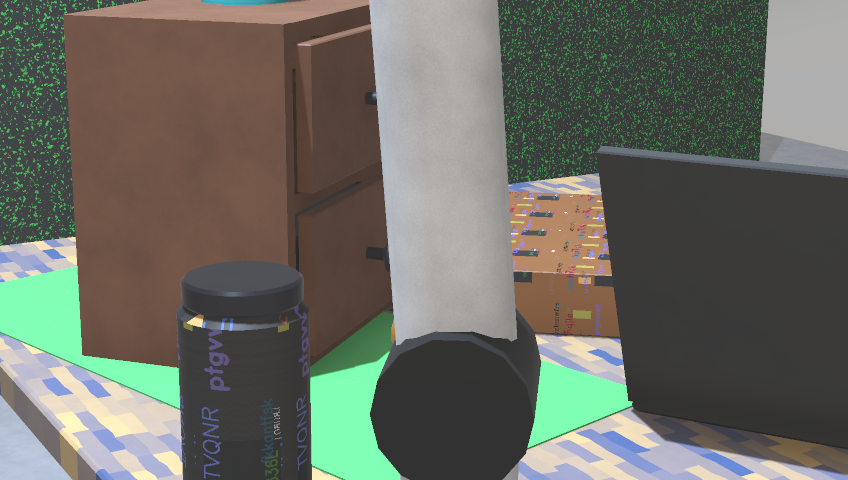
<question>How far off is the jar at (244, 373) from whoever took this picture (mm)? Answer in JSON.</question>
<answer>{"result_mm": 806}</answer>
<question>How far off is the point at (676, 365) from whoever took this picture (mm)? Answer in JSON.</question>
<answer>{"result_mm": 984}</answer>
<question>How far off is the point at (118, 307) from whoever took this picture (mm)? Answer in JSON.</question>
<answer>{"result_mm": 1110}</answer>
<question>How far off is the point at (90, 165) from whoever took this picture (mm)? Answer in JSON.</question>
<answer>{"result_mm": 1089}</answer>
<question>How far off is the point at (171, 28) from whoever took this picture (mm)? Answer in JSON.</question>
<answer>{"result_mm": 1041}</answer>
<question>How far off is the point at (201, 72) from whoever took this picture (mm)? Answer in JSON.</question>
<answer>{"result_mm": 1041}</answer>
